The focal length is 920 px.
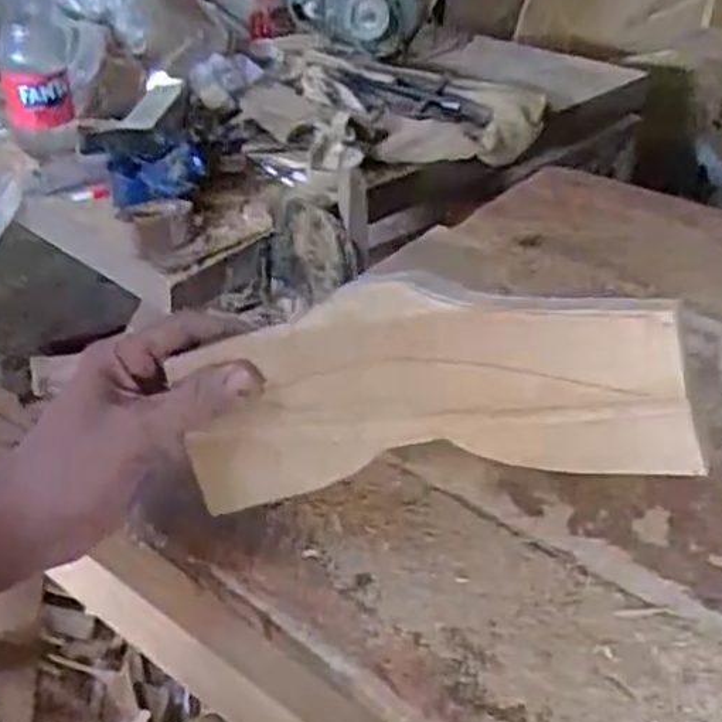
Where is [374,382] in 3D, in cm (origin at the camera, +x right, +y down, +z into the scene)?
(0.6, 1.0, 41.8)

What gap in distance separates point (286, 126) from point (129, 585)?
2.160ft

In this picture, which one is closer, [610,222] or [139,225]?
[610,222]

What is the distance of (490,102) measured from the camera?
126.5cm

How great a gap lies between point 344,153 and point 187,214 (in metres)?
0.246

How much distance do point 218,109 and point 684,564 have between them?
0.983 metres

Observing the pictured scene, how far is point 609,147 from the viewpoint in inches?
54.87

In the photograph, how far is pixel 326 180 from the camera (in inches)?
42.77

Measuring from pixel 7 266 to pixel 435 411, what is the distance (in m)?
1.216

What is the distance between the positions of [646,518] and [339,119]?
2.602 ft

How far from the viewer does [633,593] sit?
0.448 meters

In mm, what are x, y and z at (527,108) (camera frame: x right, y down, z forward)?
(224, -340, 1223)

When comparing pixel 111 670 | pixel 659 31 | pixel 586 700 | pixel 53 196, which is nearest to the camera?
pixel 586 700

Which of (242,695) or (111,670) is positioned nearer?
(242,695)

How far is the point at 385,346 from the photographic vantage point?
41.0cm

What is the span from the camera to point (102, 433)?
1.472 ft

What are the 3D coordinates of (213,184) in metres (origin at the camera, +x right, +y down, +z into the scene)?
(-0.169, -0.201, 1.035)

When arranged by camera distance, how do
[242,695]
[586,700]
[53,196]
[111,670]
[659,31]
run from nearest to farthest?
[586,700], [242,695], [53,196], [111,670], [659,31]

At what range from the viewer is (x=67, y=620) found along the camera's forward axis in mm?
1408

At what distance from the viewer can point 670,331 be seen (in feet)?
1.171

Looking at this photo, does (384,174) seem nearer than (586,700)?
No

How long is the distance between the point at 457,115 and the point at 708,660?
951 millimetres

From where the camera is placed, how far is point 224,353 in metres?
0.450
